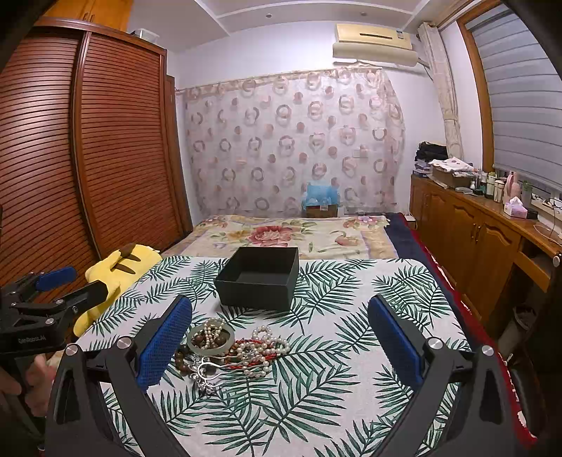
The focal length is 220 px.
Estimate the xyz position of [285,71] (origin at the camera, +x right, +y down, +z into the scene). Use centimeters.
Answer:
(5.2, -169.1, 173.7)

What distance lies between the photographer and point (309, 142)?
201.7cm

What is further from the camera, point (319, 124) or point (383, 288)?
point (319, 124)

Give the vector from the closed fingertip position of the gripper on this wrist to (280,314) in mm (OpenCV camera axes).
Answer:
(0, 93, 218)

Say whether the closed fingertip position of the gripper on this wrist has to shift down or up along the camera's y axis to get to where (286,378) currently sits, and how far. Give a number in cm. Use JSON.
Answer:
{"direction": "down", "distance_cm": 14.3}

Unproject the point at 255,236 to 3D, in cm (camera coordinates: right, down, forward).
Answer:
(-15.4, -0.6, 136.8)

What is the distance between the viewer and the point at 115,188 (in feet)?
2.764

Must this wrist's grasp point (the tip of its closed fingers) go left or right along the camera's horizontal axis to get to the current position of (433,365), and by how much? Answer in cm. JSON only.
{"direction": "right", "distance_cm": 5.2}

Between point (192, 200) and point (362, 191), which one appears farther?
point (192, 200)

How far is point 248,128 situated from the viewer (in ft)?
6.634

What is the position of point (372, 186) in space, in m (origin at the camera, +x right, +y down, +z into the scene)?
(0.957, -0.519, 2.046)

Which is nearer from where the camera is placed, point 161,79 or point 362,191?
point 161,79

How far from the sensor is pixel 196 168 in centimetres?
225.9

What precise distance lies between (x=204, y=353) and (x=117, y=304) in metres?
0.302

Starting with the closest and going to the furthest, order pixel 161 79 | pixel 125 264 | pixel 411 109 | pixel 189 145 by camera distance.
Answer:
pixel 125 264 < pixel 161 79 < pixel 411 109 < pixel 189 145

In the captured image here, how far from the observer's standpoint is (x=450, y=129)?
53.34 inches

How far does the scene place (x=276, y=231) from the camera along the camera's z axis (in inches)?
55.07

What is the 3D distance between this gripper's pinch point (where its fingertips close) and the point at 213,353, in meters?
0.190

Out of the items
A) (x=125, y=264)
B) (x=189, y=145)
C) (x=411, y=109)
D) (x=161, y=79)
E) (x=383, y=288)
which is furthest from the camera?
(x=189, y=145)

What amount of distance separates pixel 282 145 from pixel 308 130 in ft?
1.004

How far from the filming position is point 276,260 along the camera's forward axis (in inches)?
17.94

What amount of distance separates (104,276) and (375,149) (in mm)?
2296

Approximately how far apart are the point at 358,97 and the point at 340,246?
1.617 meters

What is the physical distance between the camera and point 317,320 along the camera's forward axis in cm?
32.6

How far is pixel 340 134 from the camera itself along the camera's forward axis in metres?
1.928

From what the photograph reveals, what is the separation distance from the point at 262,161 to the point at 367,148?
3.576 ft

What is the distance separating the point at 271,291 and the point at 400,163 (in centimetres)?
221.0
